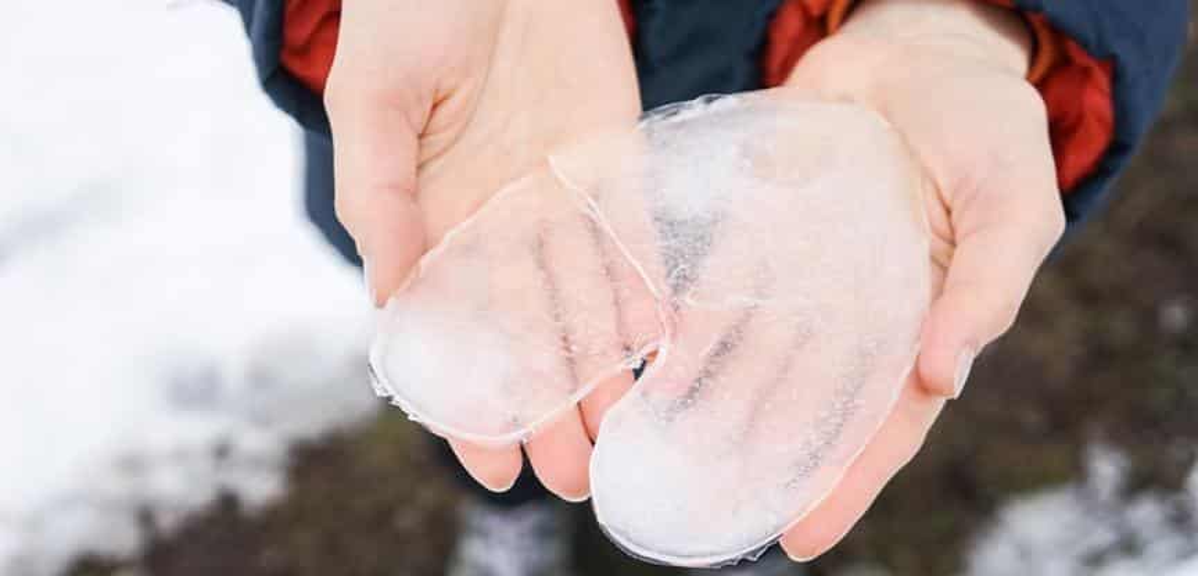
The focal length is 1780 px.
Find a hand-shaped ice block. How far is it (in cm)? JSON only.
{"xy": [692, 288], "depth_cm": 51.8}
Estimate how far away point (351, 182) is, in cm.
49.2
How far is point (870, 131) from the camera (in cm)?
54.0
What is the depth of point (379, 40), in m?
0.52
